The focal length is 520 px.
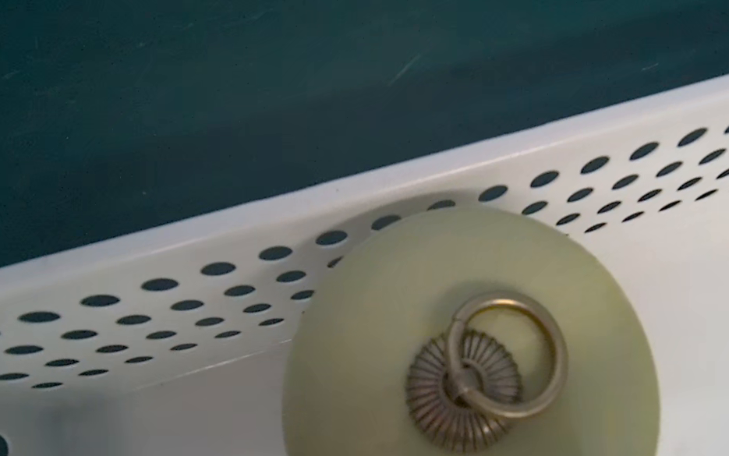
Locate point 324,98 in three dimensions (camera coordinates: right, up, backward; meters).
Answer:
(-0.014, 0.049, -0.232)

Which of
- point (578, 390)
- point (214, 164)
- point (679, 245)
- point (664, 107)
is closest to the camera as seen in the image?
point (578, 390)

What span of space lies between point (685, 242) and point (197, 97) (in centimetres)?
20.6

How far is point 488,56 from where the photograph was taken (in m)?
0.229

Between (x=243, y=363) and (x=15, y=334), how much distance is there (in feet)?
0.226

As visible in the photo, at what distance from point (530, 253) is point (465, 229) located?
1.4cm

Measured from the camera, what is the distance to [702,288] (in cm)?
18.1

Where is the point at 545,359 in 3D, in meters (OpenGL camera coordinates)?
(0.034, -0.023, -0.092)

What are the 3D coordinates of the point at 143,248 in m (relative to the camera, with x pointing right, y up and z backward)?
(-0.050, -0.005, -0.132)

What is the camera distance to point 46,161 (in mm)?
238

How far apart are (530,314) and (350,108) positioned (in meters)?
0.152

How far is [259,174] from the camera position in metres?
0.224

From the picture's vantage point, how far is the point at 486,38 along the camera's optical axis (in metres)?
0.232

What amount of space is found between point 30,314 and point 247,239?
55mm

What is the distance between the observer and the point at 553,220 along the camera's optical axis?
6.57 inches

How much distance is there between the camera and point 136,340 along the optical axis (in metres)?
0.168

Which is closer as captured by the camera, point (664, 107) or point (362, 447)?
point (362, 447)

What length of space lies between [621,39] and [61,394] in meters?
0.251

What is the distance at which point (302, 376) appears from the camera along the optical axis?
0.342ft

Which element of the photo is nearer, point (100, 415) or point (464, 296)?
point (464, 296)

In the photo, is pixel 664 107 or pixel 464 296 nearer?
pixel 464 296

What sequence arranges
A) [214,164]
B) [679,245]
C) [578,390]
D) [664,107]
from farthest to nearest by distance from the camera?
1. [214,164]
2. [679,245]
3. [664,107]
4. [578,390]

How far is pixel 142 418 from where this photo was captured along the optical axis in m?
0.194
